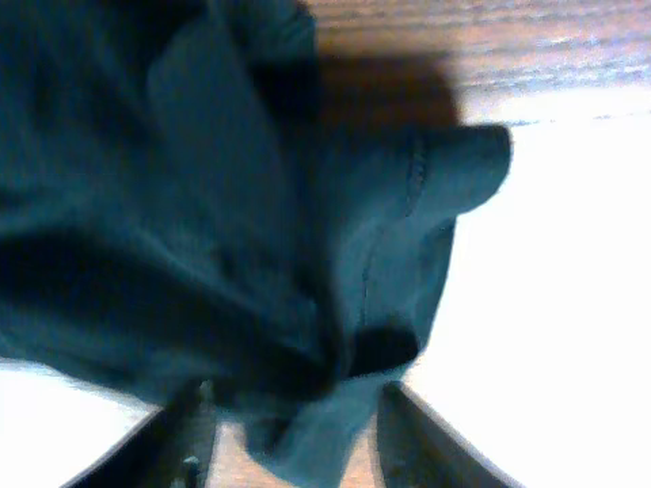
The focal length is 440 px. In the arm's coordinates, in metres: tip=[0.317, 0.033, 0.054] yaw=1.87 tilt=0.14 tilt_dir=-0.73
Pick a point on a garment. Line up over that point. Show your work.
Garment: pixel (132, 232)
Going straight down, the gripper lands at: (310, 294)
Gap right in the picture ≈ -0.057 m
Gap up in the picture ≈ 0.012 m
Picture right, in the arm's axes = (cos(yaw), sin(yaw)) = (cos(1.87), sin(1.87)) = (-0.295, 0.956)
Picture up, in the arm's axes = (-sin(yaw), cos(yaw)) = (-0.956, -0.295)
Move = gap right × picture right + gap up × picture up = -0.057 × (-0.295, 0.956) + 0.012 × (-0.956, -0.295) = (0.005, -0.058) m
Target = tip + move = (0.317, 0.033) + (0.005, -0.058) = (0.322, -0.025) m
Length of the move = √(0.005² + (-0.058)²) = 0.058 m
Lined up to begin with (within 0.02 m)? 0.058 ≥ 0.02, so no
